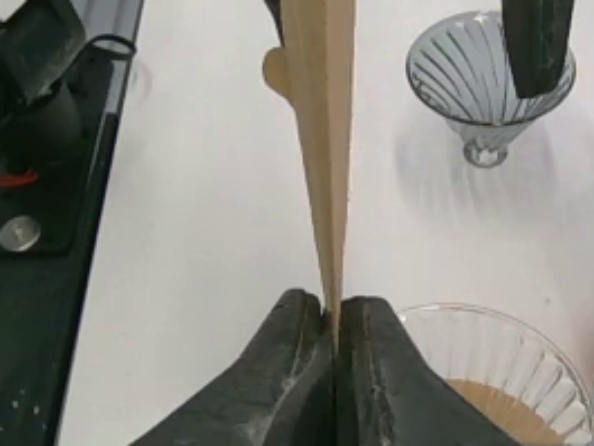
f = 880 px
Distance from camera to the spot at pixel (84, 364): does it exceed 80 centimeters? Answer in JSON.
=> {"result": false}
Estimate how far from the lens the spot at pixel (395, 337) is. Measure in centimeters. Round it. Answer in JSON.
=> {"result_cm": 12}
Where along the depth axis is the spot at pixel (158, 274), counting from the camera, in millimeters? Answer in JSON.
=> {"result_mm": 599}
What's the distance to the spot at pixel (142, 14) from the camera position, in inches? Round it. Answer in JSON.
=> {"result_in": 30}
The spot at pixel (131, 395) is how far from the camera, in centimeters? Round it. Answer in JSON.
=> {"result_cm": 54}
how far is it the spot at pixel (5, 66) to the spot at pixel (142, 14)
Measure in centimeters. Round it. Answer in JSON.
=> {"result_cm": 24}
